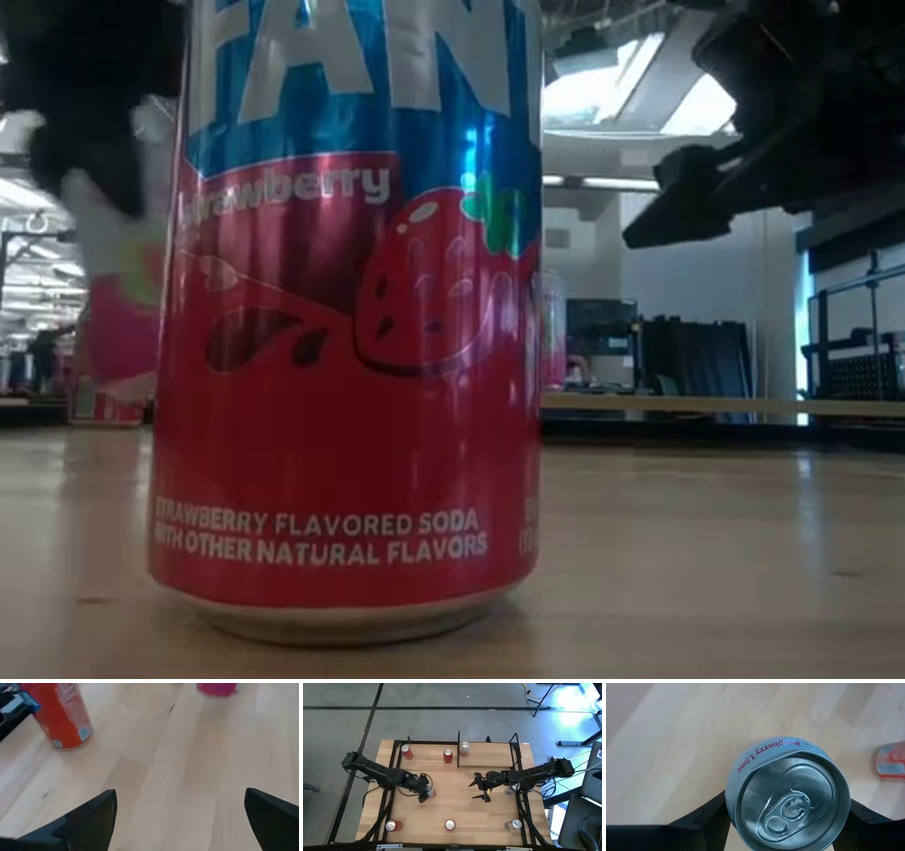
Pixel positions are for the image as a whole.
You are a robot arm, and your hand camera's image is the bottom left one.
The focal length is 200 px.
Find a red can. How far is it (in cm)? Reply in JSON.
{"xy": [53, 706], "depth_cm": 22.5}
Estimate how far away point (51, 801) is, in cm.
24.0
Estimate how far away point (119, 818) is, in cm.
22.9
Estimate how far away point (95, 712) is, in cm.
33.6
